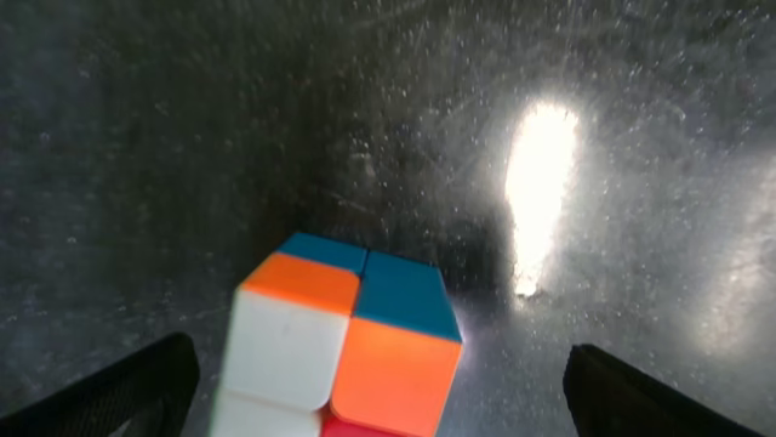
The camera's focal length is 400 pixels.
How far left/right must the TCP travel to sit in line with the cube at 346,346? (Unit: inches) Positive means right.
=> -0.3
camera to the cube at 346,346 distance pls
(Unit: inches)
=> 3.2
